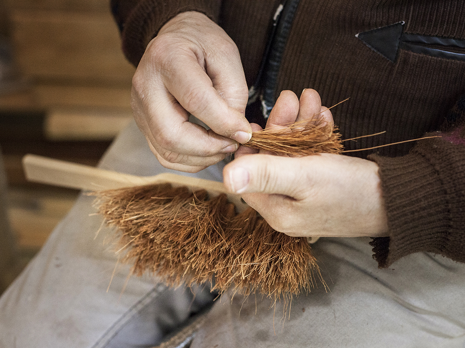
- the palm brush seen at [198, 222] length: 22.5 centimeters
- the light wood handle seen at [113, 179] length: 30.5 centimeters
